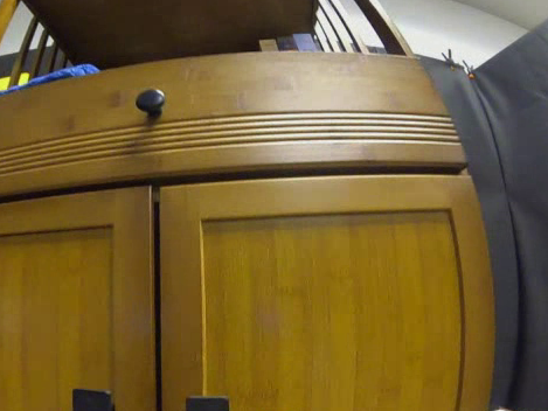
In the actual world, the point at [16, 200] is how far from the point at [372, 238]? In cm, please. Just the number.
Answer: 31.7
Which would the camera see as farther away: the point at [372, 238] or the point at [417, 39]?
Answer: point at [417, 39]
The point at [51, 276] closer than 60 centimeters to the lens? Return a boolean.
Answer: True
Distance of the point at [16, 200] from the lens? In cm, please. Just the number.
Answer: 28.9
If you measured straight from the point at [417, 39] to the point at [344, 243] with a ruler, what would you get? In cm, please. Just the number.
Answer: 146.7
